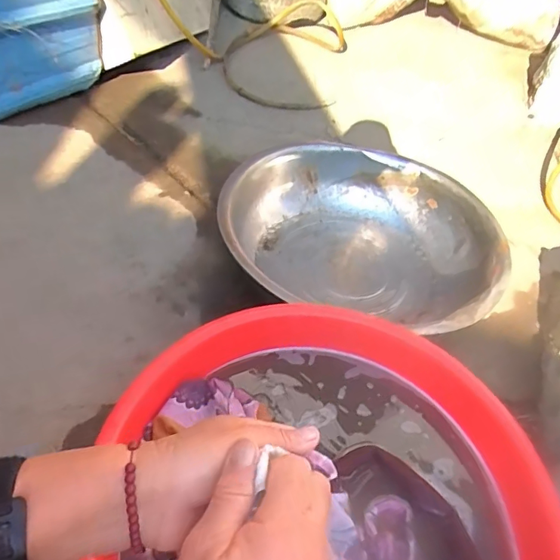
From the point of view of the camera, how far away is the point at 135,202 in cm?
124.7

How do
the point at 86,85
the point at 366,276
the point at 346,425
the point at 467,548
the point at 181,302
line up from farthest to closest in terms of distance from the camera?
the point at 86,85 > the point at 366,276 > the point at 181,302 > the point at 346,425 > the point at 467,548

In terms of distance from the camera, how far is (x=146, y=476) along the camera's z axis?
0.909 feet

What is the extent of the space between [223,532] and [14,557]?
11.0 centimetres

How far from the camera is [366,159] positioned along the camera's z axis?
49.22 inches

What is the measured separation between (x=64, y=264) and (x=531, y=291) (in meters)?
1.137

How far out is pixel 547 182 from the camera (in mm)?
1414

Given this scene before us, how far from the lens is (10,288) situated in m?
1.034

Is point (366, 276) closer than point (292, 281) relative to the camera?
No

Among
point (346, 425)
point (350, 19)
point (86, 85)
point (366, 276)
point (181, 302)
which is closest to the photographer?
point (346, 425)

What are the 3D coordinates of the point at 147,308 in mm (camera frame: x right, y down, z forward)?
(-285, 62, 995)

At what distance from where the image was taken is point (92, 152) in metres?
1.361

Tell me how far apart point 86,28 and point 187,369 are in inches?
51.50

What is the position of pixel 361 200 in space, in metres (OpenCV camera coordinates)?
(0.226, -0.221, 1.284)

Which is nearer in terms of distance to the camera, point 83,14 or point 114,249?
point 114,249

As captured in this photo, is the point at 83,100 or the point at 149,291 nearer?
the point at 149,291

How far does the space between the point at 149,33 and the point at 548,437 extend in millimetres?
1738

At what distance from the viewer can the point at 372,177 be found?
1.265m

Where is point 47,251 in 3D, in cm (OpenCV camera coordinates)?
(-56.9, -6.9, 113.4)

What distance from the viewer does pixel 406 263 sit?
45.39 inches

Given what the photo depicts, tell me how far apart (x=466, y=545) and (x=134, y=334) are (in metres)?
0.693

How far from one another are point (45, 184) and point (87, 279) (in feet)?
1.371

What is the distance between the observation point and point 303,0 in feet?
6.153
